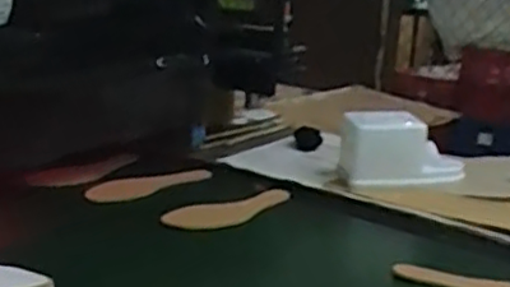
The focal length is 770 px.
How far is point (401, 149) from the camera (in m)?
1.174
